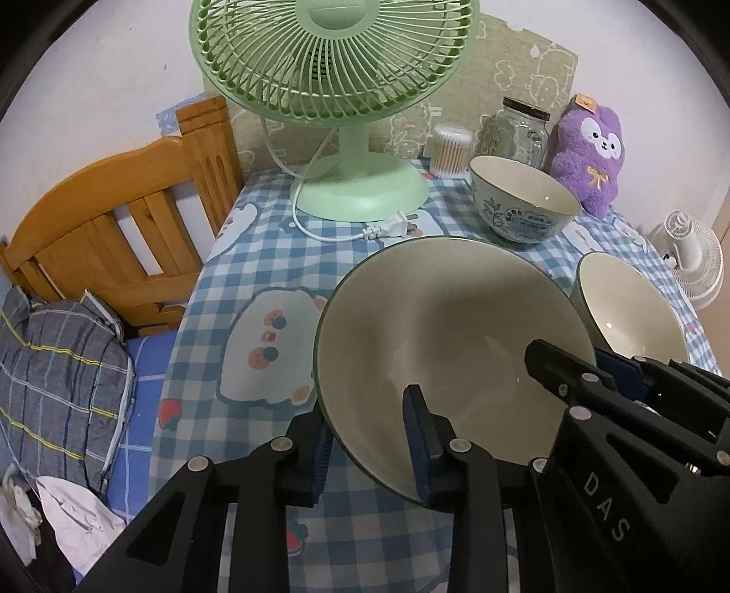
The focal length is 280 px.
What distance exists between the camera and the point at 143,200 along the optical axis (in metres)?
0.33

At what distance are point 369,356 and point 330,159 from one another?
293 mm

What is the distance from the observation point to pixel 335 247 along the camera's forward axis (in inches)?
9.77

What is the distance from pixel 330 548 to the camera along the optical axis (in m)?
0.11

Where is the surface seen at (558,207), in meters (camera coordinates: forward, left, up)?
(0.236, -0.207, 0.122)

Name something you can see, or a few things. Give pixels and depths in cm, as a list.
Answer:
- smaller blue-patterned bowl (525,201): 19.0 cm

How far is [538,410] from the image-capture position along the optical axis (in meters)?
0.12

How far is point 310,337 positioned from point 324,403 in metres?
0.10

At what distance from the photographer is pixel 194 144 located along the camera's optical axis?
282 mm

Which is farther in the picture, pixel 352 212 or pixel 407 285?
pixel 352 212

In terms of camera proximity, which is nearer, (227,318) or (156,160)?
(227,318)

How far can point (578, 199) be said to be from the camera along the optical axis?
33.5 cm

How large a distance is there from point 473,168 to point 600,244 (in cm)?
23.3

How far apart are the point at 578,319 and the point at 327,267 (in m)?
0.19

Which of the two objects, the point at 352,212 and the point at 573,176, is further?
the point at 573,176

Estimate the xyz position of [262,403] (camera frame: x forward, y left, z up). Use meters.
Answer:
(0.158, 0.065, -0.052)

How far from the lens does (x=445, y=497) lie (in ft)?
0.20

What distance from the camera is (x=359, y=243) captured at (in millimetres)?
252
